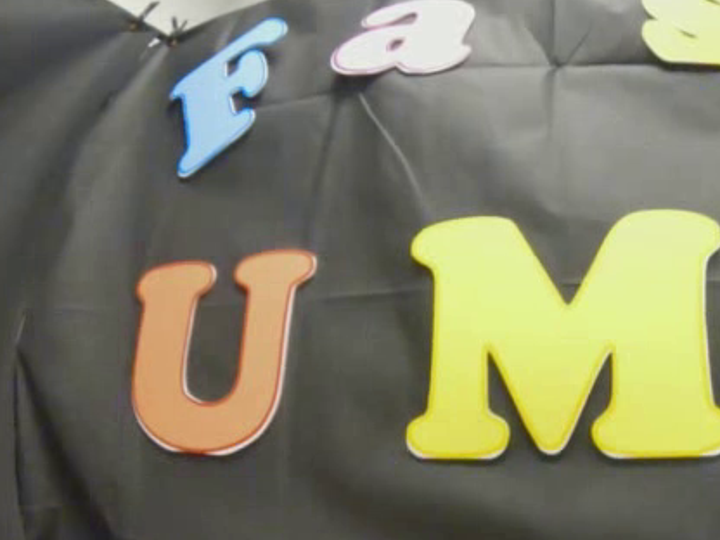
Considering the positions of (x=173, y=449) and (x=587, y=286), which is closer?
(x=587, y=286)

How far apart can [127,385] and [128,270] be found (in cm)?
20.9

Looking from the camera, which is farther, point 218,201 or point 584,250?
point 218,201

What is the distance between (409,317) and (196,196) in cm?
45.4

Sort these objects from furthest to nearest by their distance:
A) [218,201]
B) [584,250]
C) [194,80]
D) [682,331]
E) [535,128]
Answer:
1. [194,80]
2. [218,201]
3. [535,128]
4. [584,250]
5. [682,331]

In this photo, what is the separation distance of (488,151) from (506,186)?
7.0 cm

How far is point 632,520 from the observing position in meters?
0.477

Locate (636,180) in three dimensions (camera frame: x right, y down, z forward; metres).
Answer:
(0.339, -0.144, 0.645)

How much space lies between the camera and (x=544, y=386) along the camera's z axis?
57.8cm

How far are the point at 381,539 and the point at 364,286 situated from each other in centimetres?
35.9

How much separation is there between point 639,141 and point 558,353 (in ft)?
1.179

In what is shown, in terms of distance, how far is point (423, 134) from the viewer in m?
0.784

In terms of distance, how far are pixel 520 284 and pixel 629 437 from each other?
9.45 inches

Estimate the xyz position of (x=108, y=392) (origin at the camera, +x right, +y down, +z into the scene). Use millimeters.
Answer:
(-418, 182, 812)

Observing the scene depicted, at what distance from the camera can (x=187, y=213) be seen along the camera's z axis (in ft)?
2.928

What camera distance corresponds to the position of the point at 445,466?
593mm

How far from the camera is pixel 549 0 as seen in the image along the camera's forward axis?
851 millimetres

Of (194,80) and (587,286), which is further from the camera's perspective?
(194,80)

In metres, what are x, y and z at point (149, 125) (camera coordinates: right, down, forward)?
(-0.429, -0.330, 1.001)

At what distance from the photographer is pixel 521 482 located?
1.802 feet

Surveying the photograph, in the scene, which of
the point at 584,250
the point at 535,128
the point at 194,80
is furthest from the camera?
the point at 194,80

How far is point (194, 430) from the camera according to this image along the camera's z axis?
0.744 metres

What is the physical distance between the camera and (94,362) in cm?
81.8
